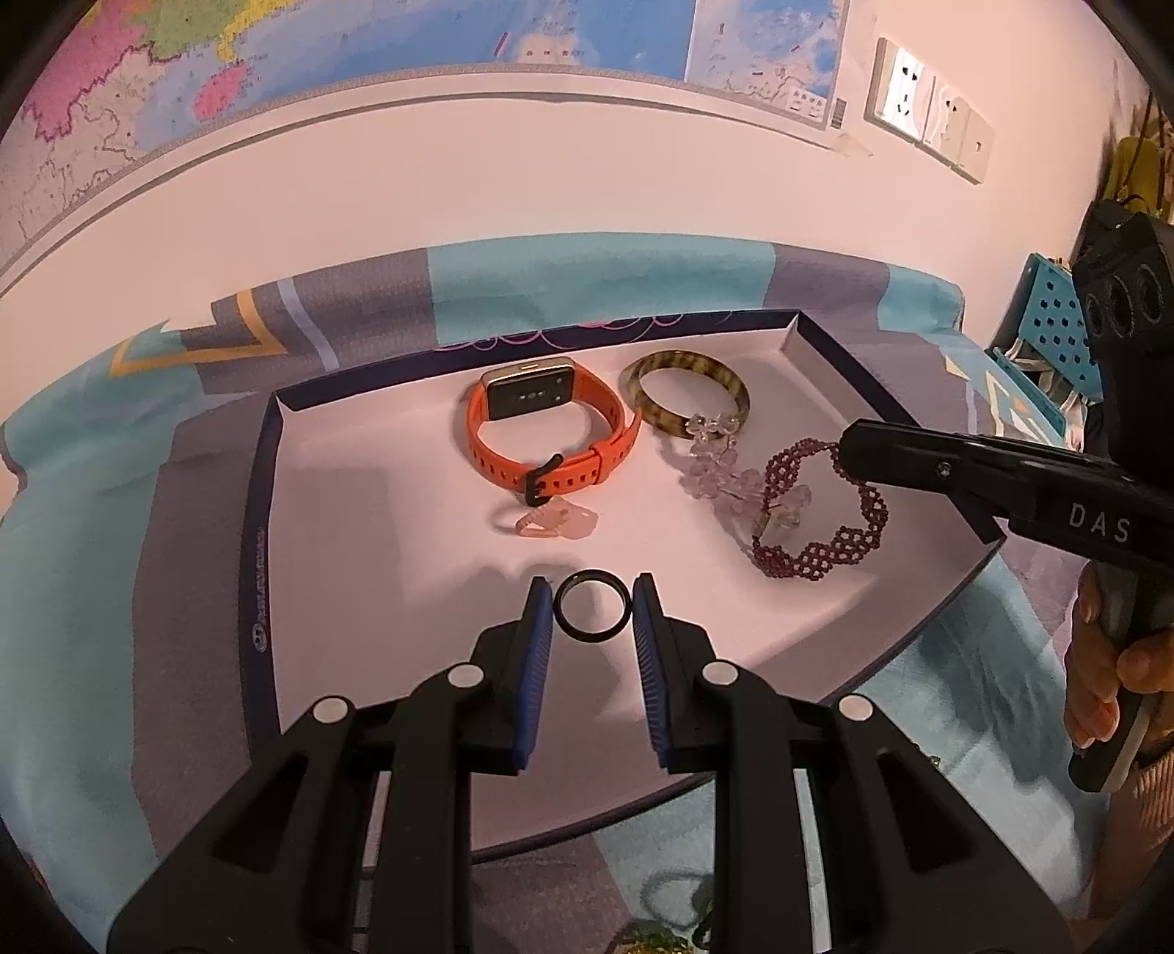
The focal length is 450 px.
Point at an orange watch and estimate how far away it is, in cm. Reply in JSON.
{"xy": [536, 385], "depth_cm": 19.4}
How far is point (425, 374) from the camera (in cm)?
19.2
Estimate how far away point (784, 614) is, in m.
0.152
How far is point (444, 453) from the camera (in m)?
0.185
